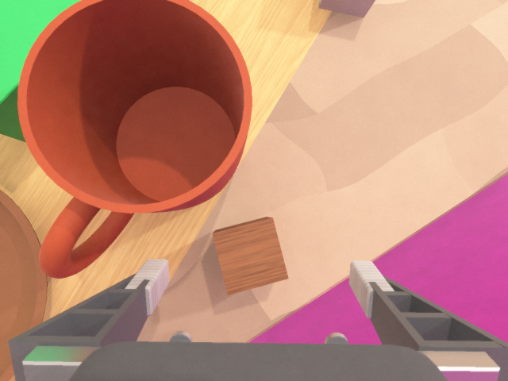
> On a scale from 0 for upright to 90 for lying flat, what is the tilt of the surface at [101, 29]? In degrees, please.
0
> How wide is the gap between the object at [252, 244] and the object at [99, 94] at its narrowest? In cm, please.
1.5
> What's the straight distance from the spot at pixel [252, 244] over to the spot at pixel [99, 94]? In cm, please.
10.0
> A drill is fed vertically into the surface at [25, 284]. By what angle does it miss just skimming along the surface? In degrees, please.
66
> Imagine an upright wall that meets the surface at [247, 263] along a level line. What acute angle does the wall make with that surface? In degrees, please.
90
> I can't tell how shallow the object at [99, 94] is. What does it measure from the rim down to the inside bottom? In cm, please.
7.6
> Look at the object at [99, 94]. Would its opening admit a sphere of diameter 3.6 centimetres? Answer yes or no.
Yes
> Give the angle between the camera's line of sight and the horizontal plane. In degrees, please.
85
